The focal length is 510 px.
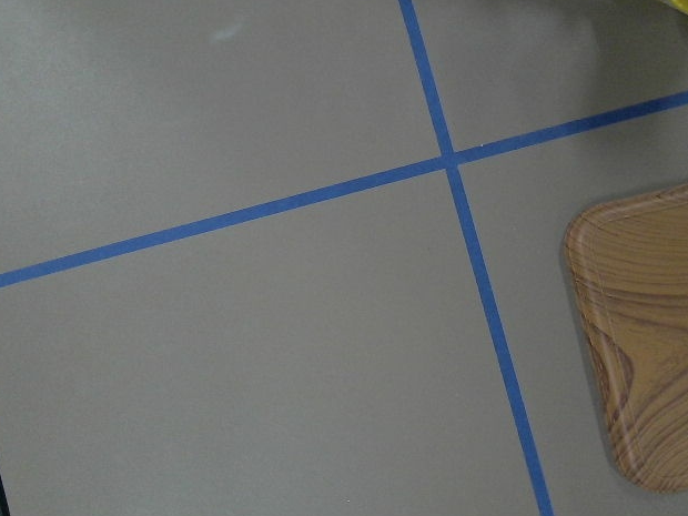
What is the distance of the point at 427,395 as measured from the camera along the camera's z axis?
39.2 centimetres

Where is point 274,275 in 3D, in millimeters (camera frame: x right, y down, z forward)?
(-53, 14, 396)

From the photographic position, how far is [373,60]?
400 millimetres

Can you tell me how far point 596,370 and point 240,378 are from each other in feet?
0.876

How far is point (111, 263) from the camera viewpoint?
0.398 metres

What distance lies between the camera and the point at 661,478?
0.372 metres

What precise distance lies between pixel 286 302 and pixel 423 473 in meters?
0.166

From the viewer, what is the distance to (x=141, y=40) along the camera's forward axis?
403 millimetres

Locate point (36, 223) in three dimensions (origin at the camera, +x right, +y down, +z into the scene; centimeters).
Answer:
(-24.0, -2.7, 40.0)

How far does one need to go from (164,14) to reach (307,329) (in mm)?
271

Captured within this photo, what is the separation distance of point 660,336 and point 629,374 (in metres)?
0.036

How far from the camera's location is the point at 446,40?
1.312ft

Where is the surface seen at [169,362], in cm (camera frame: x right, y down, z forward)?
(-13.4, 8.0, 39.5)

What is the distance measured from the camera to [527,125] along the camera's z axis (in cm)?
39.7

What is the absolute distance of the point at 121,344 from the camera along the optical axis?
39.6cm

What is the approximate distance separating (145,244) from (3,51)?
0.193m

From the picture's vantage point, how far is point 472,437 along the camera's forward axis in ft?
1.282

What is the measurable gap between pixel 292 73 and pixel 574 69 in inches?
8.57
